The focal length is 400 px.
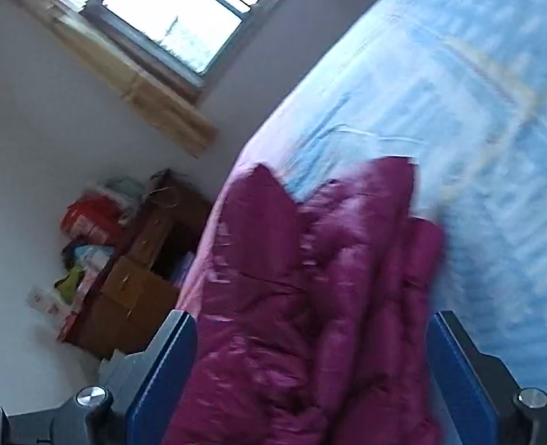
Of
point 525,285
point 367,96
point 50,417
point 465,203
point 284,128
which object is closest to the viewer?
point 50,417

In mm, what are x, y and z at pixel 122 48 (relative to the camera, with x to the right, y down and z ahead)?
(-888, -981, 2020)

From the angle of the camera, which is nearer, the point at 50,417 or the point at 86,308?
the point at 50,417

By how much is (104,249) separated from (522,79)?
6.791 ft

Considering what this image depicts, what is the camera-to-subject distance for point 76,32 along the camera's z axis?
73.61 inches

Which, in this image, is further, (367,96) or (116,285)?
(116,285)

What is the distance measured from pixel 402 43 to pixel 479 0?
7.77 inches

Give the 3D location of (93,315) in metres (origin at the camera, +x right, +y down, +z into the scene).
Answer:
(-0.826, 0.424, 1.654)

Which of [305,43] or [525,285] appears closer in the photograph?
[525,285]

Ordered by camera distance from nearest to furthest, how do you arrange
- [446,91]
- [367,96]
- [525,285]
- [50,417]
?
[50,417] → [525,285] → [446,91] → [367,96]

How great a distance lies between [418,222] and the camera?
0.27 m

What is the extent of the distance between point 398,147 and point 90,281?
60.64 inches

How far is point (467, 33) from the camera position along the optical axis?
1.418ft

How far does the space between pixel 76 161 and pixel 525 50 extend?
2.65 m

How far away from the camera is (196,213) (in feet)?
7.61

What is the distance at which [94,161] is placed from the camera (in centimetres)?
240.1

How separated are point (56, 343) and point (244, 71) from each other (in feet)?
5.67

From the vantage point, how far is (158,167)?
7.787 feet

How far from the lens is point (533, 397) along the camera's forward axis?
6.6 cm

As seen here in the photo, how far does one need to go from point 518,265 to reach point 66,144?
2692 millimetres

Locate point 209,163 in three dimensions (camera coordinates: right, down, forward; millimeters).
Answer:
(-379, -347, 2321)

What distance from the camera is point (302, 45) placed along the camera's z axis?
190.8cm

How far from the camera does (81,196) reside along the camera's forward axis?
2.19 m
